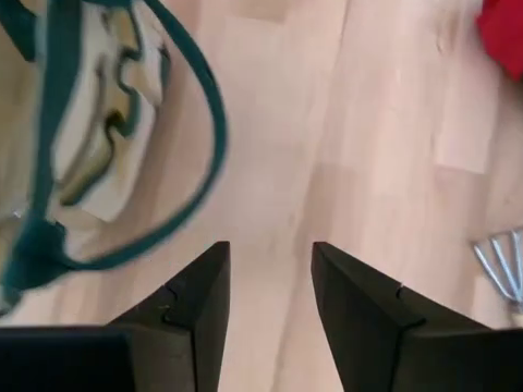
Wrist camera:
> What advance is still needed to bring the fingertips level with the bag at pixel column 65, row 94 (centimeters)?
approx. 4.2 cm
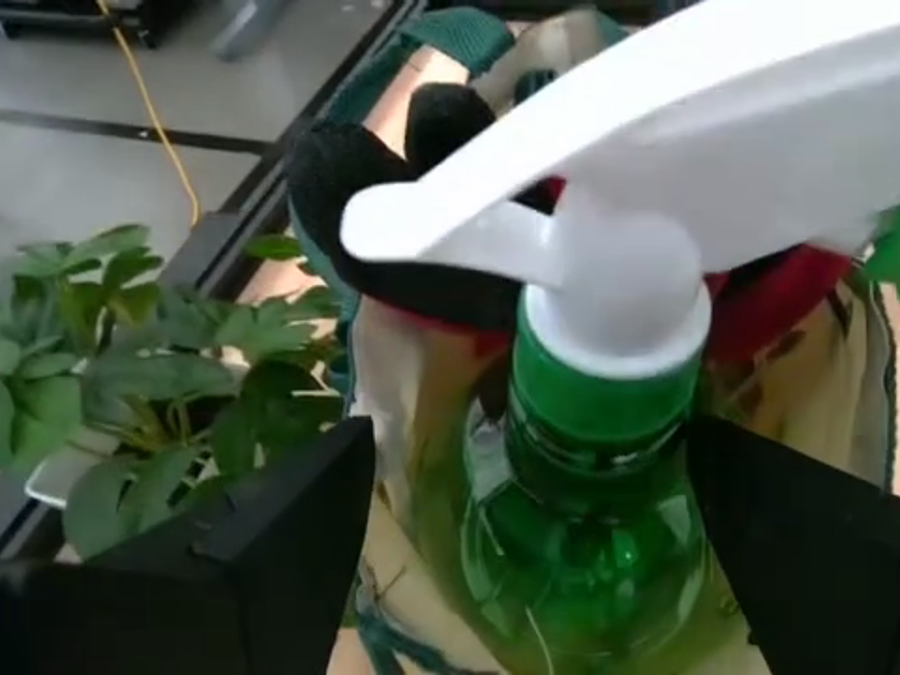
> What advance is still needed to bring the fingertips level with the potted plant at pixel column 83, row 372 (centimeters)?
approx. 6.7 cm
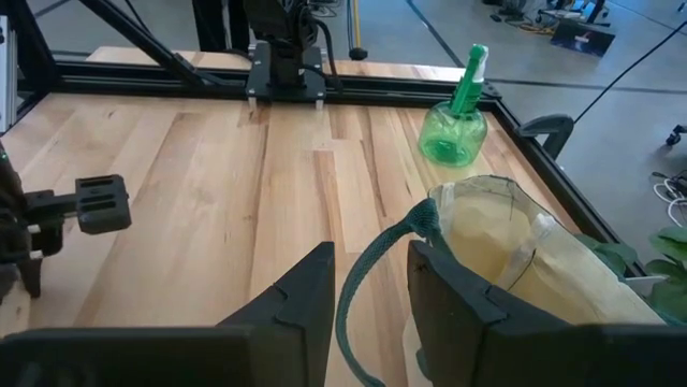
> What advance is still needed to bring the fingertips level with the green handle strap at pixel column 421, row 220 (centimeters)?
approx. 10.1 cm
